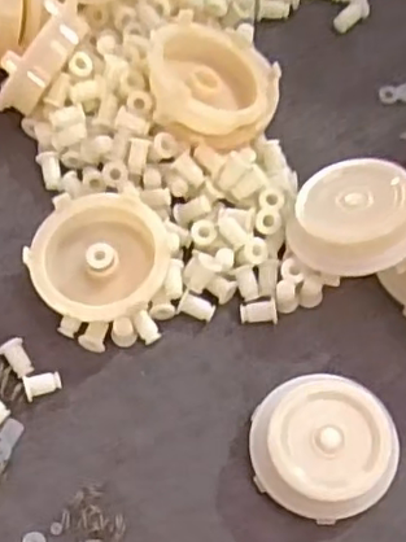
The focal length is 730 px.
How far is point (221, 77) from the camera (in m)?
0.317
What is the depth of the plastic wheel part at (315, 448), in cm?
29.3
